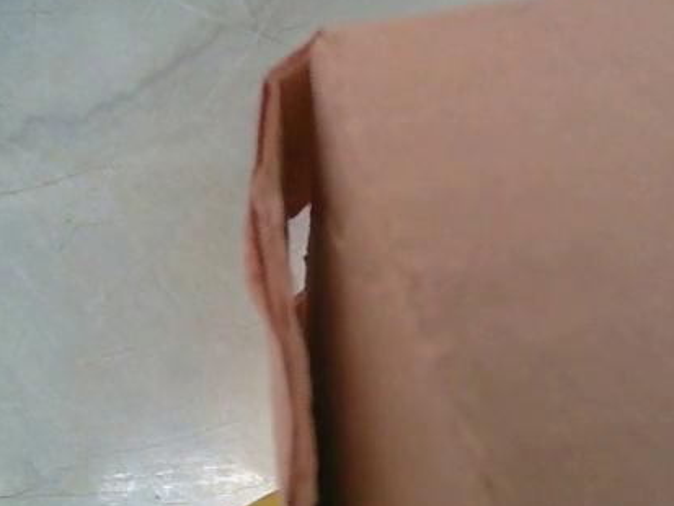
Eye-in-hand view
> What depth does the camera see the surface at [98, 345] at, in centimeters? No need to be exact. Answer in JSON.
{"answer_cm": 20}
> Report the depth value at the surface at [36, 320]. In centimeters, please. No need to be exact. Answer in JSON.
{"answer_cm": 19}
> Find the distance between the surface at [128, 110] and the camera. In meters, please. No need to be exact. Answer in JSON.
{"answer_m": 0.19}
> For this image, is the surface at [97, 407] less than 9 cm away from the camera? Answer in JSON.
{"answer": false}
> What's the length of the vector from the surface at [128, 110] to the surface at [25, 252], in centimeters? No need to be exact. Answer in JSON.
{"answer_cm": 5}
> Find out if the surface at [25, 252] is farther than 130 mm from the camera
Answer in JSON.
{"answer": true}
